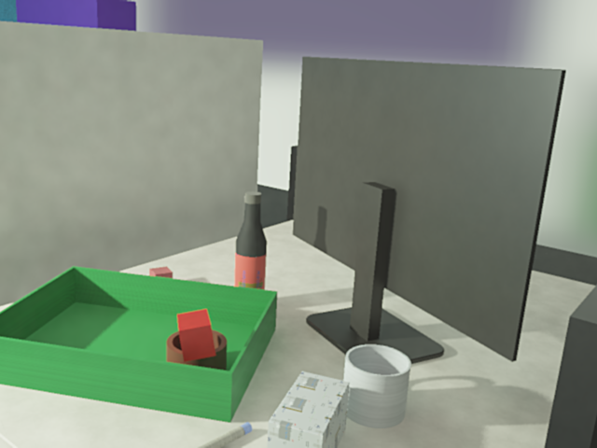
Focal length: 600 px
For my depth test, please say which of the bottle seen at (251, 246) and the box seen at (311, 413) is the farther object. The bottle is further away.
What's the camera's distance to the mug seen at (377, 391)? 810 millimetres.
Can you tell if the spot at pixel (310, 96) is more than 600 millimetres away from the camera? yes
If I'm looking through this camera, how far away is the block seen at (196, 335)? Approximately 846 millimetres.
Give me the depth of the spot at pixel (182, 164). Roughly 1715 millimetres from the viewpoint.
which is nearer, the spot at pixel (538, 332) or the spot at pixel (159, 160) the spot at pixel (538, 332)
Please tell me the depth of the spot at pixel (33, 323) as seen from the camera. It's about 1014 millimetres away.
How far does the spot at pixel (7, 72) lie from the point of view of this shot? Close to 1256 millimetres.
